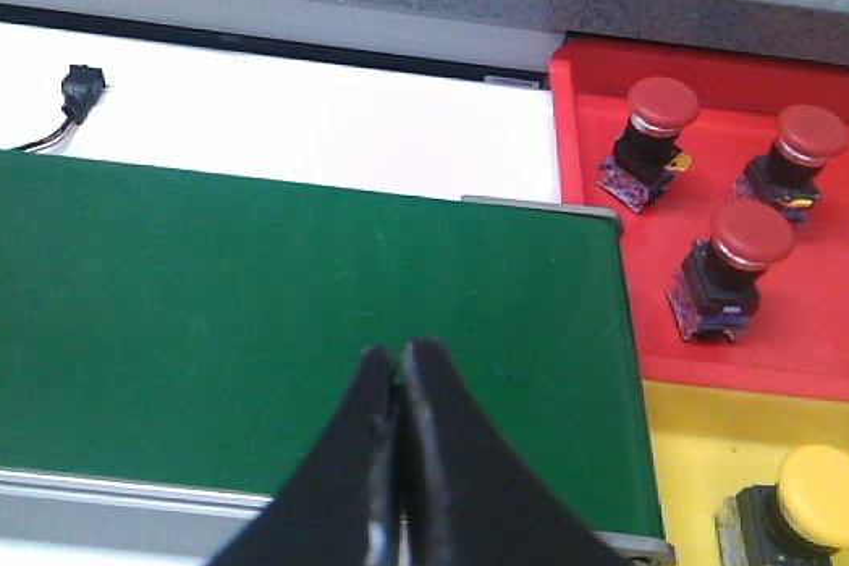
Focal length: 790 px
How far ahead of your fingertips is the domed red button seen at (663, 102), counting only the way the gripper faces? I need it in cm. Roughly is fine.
Approximately 32 centimetres.
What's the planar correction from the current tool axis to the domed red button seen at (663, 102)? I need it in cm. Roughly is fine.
It's 14 centimetres right and 4 centimetres down in the gripper's frame.
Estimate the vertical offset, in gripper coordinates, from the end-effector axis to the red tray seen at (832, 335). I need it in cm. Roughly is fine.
For the arm to point straight at the red tray seen at (832, 335), its up/down shift in the gripper's frame is 15 centimetres down.
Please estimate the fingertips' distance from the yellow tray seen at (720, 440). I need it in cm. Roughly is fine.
Looks like 32 centimetres.
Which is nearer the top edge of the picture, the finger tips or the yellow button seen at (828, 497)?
The finger tips are closer to the top edge than the yellow button seen at (828, 497).
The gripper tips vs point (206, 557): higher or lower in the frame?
The gripper tips are higher in the frame.
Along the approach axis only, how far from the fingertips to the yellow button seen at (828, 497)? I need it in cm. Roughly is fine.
Roughly 14 centimetres.
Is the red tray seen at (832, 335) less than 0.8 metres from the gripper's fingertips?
Yes
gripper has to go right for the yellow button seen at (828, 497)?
Yes
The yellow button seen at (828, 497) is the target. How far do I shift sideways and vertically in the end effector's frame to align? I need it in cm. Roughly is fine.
The in-plane displacement from the gripper axis to the yellow button seen at (828, 497) amounts to 15 centimetres right and 14 centimetres down.
